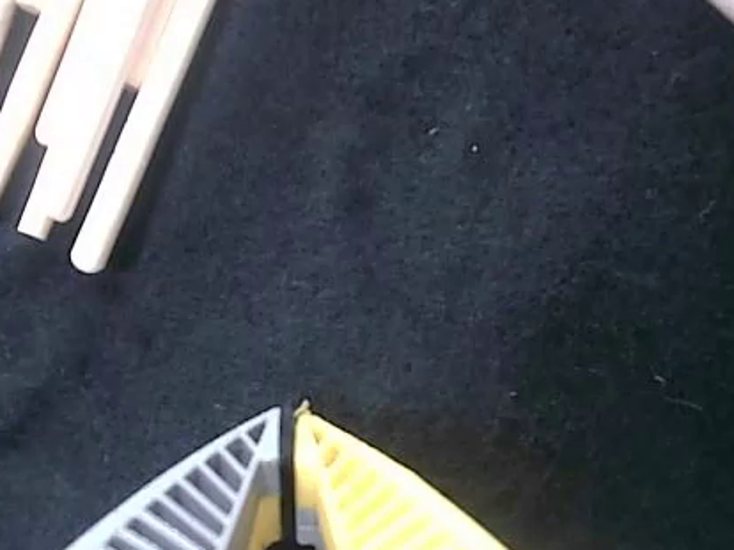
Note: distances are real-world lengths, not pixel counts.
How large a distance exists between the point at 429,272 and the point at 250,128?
44mm

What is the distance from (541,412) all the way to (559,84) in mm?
59

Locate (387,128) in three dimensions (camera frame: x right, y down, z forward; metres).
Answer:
(0.004, -0.027, 0.150)

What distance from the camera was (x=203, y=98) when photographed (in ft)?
0.515

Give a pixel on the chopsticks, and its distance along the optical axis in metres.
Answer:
(46, 54), 0.160 metres

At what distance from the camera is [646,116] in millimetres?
149

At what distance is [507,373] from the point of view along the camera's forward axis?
14.6 centimetres

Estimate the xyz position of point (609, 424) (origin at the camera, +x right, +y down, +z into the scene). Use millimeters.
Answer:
(43, 27, 144)

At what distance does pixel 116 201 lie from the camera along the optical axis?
158mm

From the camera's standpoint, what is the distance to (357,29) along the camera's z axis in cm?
15.4

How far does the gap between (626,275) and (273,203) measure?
0.066 metres

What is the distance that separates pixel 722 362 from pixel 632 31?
62 mm

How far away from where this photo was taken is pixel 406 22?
15.3cm

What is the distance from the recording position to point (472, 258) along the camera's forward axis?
14.7cm

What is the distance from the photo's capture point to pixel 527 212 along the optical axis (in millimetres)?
148
